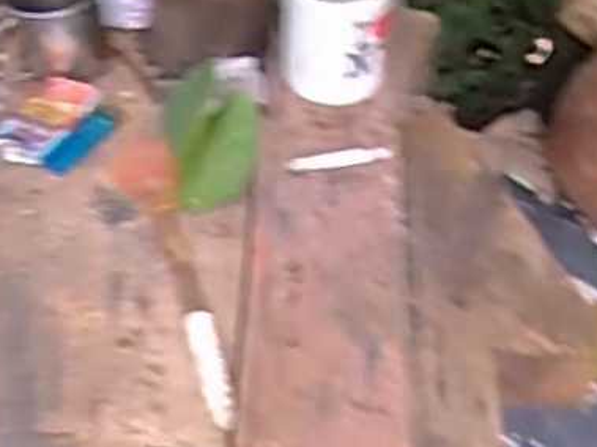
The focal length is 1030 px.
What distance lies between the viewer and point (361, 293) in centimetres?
69.0

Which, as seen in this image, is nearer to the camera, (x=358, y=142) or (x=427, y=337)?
(x=427, y=337)

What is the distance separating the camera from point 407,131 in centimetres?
80.3

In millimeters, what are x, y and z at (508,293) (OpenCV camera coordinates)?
(141, 47, 693)

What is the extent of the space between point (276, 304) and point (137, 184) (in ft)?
0.611

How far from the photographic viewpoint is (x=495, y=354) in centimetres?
66.9

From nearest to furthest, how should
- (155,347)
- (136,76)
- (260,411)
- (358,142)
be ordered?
1. (260,411)
2. (155,347)
3. (358,142)
4. (136,76)

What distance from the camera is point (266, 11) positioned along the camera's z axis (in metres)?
0.839

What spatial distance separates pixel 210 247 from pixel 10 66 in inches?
11.44

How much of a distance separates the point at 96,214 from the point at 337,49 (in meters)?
0.222

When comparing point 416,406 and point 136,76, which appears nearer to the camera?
point 416,406

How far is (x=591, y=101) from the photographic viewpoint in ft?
3.299

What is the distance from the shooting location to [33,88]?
897 mm

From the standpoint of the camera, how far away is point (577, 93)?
102.7 cm

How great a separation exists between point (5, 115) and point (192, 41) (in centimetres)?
16.7

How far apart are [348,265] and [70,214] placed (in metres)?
0.228

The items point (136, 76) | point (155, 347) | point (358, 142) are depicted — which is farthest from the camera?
point (136, 76)

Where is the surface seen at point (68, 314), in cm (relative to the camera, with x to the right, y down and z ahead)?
(-15.9, 6.2, 72.7)

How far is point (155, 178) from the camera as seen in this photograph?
0.801 meters

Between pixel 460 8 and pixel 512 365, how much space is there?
0.803 metres

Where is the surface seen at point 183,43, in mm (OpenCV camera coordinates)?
(-99, -155, 887)

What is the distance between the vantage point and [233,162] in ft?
2.606

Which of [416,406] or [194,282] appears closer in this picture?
[416,406]
